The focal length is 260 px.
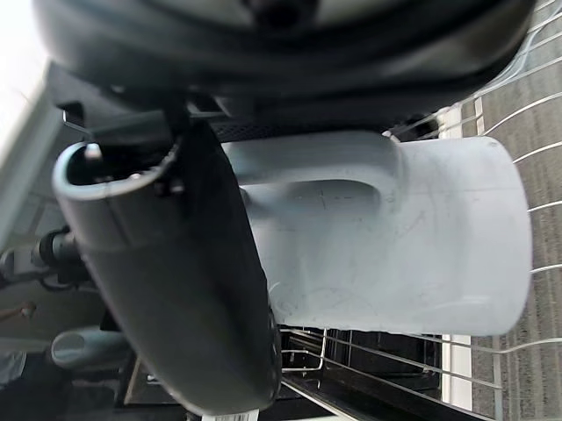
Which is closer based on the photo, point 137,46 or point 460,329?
point 137,46

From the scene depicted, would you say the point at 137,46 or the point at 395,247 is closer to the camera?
the point at 137,46

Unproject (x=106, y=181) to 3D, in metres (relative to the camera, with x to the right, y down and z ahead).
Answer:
(-0.034, -0.006, 0.049)

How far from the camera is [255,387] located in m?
0.07

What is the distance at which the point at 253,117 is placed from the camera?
2.48 inches

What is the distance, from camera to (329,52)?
0.156 feet

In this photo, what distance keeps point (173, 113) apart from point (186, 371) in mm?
60

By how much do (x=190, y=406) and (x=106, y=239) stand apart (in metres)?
0.06

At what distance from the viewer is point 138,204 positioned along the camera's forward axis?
47 mm

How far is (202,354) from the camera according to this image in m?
0.06

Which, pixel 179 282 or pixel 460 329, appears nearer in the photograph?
pixel 179 282

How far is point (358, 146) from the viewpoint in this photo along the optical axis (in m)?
0.07

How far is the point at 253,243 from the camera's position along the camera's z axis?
67 millimetres

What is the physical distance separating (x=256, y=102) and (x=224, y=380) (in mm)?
69

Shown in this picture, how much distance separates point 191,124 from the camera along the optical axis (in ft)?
0.18

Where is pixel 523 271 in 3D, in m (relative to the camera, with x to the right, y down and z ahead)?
(0.077, 0.019, 0.086)

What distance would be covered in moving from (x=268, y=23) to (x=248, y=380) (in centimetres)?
8.2

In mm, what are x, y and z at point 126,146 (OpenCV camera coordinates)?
(-31, -13, 51)

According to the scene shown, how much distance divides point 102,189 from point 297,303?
6.9 centimetres

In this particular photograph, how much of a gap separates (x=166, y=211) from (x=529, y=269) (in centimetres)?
11.0

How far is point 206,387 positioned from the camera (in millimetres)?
69
